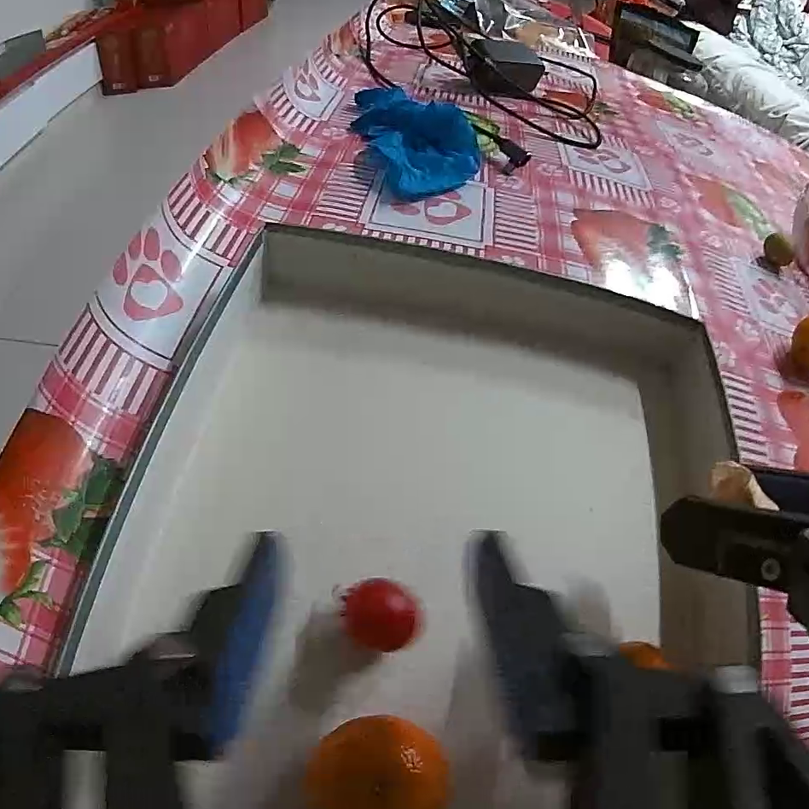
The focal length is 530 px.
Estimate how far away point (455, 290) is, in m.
0.221
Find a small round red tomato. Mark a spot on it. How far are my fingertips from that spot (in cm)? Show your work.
Where the fingertips would meet: at (373, 551), depth ≈ 13.1 cm
Small round red tomato: at (380, 608), depth ≈ 13.6 cm
Forward = object depth - fingertip depth = 13.6 - 13.1 = 0.5 cm
Right of the fingertips ≈ 0.2 cm
Down from the fingertips ≈ 1.8 cm
Straight-line distance = √(forward² + right² + down²) = √(0.5² + 0.2² + 1.8²) = 1.9 cm
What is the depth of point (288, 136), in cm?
31.6
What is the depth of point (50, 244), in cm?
106.9
